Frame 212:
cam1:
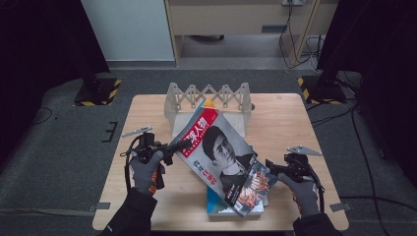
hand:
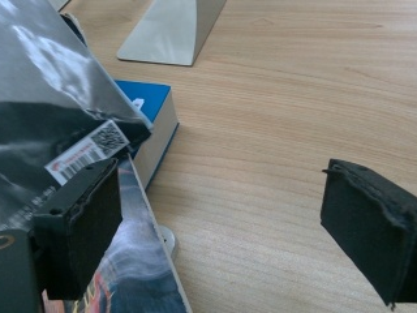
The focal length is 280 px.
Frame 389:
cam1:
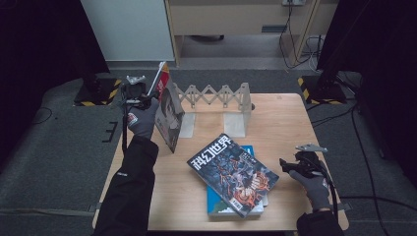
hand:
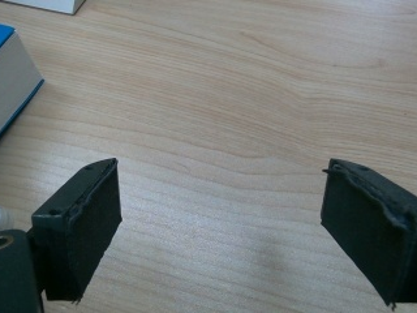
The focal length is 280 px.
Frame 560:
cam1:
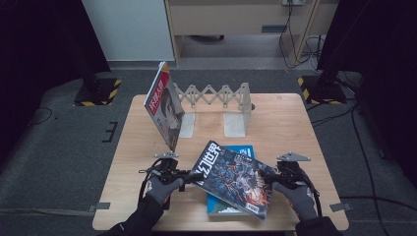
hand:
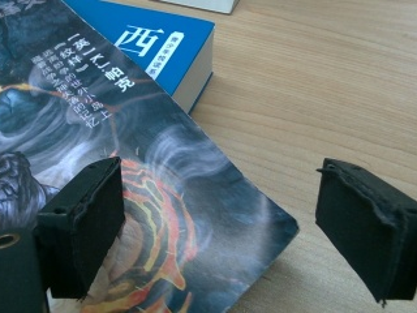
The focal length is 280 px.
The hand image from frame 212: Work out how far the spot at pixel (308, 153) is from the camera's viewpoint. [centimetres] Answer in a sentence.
The spot at pixel (308, 153) sits 18.9 cm from the camera.
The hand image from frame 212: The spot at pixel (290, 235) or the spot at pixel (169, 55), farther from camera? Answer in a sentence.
Seen from the camera, of the spot at pixel (290, 235) and the spot at pixel (169, 55) the further one is the spot at pixel (169, 55).
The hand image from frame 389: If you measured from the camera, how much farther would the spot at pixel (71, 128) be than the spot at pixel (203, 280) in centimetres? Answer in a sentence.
The spot at pixel (71, 128) sits deeper in the scene than the spot at pixel (203, 280), by 3.5 cm.
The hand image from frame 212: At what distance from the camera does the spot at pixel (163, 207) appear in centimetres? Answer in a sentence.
The camera's distance to the spot at pixel (163, 207) comes out to 18.3 cm.
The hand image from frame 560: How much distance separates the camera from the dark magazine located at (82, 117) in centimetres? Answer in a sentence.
Along the camera's viewing axis, the dark magazine located at (82, 117) is 10.4 cm out.
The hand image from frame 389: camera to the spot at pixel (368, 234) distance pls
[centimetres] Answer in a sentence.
From where the picture was taken, the spot at pixel (368, 234) is about 7.4 cm away.
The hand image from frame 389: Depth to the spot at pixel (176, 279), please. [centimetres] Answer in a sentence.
The distance between the lens and the spot at pixel (176, 279) is 12.7 cm.
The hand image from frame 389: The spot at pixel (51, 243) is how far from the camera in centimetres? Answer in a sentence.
The camera's distance to the spot at pixel (51, 243) comes out to 6.1 cm.
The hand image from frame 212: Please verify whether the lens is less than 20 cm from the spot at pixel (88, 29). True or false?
False
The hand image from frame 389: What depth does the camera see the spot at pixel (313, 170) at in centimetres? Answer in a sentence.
Seen from the camera, the spot at pixel (313, 170) lies at a depth of 15.4 cm.
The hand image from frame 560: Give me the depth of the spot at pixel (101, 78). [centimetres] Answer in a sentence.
From where the picture was taken, the spot at pixel (101, 78) is about 11.9 cm away.
